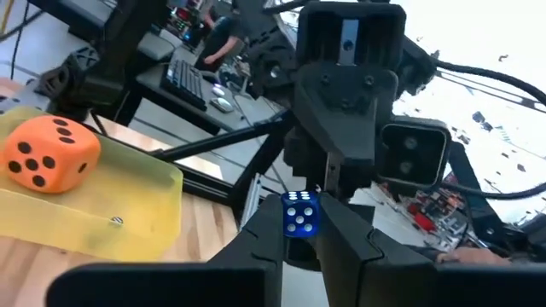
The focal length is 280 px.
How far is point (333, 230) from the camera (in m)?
0.08
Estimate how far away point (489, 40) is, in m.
3.48
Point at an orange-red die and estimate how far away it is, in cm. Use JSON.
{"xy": [52, 149], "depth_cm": 35.2}
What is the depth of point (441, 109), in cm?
412.1
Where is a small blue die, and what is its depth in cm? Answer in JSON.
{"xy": [300, 201], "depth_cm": 9.7}
